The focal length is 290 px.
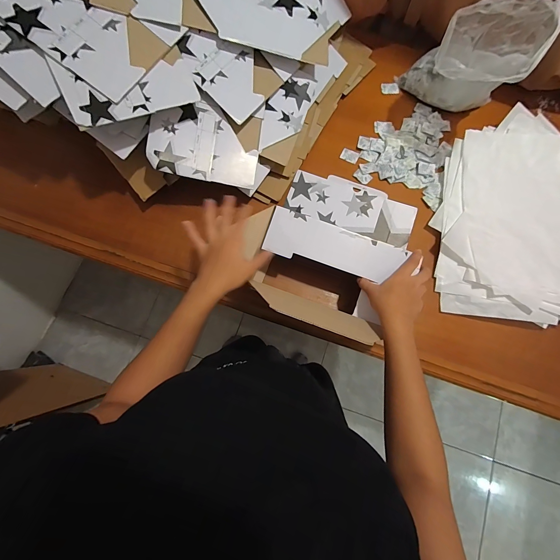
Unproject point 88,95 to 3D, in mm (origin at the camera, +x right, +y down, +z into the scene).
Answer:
(-307, -296, 466)

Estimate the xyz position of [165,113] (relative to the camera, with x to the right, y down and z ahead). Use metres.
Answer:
(-0.212, -0.309, 0.537)

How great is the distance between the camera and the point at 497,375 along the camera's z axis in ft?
1.879

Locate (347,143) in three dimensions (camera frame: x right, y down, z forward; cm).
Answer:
(15.8, -31.9, 67.5)

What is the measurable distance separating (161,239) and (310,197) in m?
0.333

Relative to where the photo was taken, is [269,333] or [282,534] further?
[269,333]

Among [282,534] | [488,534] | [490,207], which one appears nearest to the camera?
[282,534]

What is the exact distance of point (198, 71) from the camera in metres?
0.527

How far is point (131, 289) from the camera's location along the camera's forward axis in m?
1.394

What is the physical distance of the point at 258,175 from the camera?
24.20 inches

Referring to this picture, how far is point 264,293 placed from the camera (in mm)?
612

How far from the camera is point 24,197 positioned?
0.641 m

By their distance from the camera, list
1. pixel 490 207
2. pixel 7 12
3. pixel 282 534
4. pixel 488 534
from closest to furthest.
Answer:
pixel 282 534 < pixel 7 12 < pixel 490 207 < pixel 488 534

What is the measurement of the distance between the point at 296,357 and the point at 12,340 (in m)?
1.221

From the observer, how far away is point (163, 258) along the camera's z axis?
607 mm

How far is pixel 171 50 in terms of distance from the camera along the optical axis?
50.6cm

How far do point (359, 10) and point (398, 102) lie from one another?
25.0 centimetres

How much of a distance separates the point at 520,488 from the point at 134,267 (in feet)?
5.626

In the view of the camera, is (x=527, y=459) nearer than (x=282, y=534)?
No

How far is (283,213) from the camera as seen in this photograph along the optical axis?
0.533 meters

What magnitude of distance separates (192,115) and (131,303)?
1.092m

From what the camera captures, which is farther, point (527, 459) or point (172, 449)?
point (527, 459)

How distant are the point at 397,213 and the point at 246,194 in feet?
1.088
